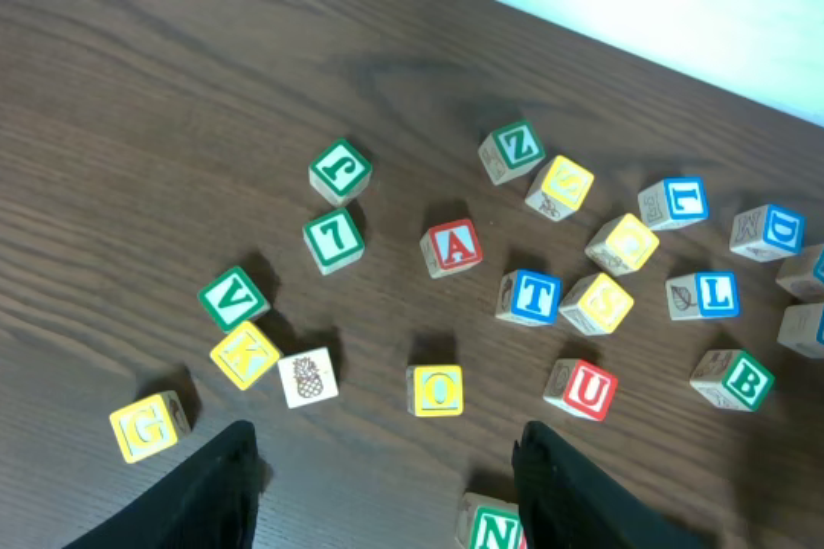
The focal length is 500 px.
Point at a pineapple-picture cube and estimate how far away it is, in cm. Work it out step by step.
Position in the image: (307, 372)
Edge pixels: (283, 384), (333, 370)
Apparent span = √((333 - 283)² + (384 - 370)²) = 52 px
Real span ≈ 3.0 cm
Depth = focal length · real span / apparent span = 500 · 3.0 / 52 = 28.8 cm
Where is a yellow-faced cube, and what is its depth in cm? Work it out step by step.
Position in the image: (246, 356)
Edge pixels: (227, 335), (263, 375)
Apparent span = √((263 - 227)² + (375 - 335)²) = 54 px
Real span ≈ 3.1 cm
Depth = focal length · real span / apparent span = 500 · 3.1 / 54 = 28.7 cm
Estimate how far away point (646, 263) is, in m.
0.366
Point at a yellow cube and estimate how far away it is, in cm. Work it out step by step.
Position in the image: (621, 246)
Edge pixels: (602, 267), (643, 226)
Apparent span = √((643 - 602)² + (267 - 226)²) = 58 px
Real span ≈ 3.8 cm
Depth = focal length · real span / apparent span = 500 · 3.8 / 58 = 32.8 cm
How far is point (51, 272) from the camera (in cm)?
31.5
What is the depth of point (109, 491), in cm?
29.8
